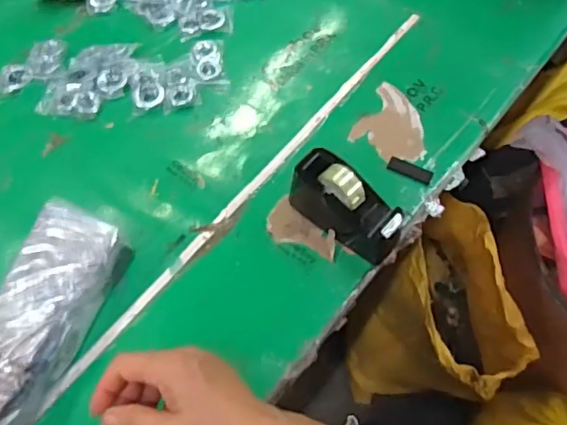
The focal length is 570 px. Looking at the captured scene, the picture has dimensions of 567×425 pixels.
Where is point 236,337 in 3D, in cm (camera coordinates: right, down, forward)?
(-4.4, 11.6, 53.4)

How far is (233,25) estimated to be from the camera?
698mm

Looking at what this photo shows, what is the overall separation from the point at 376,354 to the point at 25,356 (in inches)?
25.97

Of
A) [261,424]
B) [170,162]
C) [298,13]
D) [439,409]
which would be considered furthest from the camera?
[439,409]

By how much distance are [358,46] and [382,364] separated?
57.4 centimetres

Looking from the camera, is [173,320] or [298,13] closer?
[173,320]

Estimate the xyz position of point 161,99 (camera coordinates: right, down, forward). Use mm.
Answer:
(-138, -128, 648)

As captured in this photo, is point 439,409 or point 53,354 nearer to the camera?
point 53,354

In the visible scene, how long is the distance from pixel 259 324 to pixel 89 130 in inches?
11.58

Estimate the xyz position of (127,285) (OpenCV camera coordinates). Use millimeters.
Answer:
(-150, 70, 554)

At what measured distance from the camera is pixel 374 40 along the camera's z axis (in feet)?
2.25

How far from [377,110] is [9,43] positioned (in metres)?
0.46

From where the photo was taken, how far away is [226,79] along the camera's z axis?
66.4cm

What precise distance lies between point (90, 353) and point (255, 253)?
0.585 ft

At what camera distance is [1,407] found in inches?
17.98

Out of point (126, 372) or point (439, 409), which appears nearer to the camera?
point (126, 372)

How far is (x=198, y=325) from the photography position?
1.766ft

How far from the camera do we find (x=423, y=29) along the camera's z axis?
69.6 centimetres

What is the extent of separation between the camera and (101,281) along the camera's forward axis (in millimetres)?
529

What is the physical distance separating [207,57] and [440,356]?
0.47 m

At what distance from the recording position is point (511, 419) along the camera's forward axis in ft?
2.67

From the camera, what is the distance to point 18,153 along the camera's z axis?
62.0 cm

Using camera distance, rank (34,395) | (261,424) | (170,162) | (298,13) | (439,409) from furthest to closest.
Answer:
(439,409)
(298,13)
(170,162)
(34,395)
(261,424)
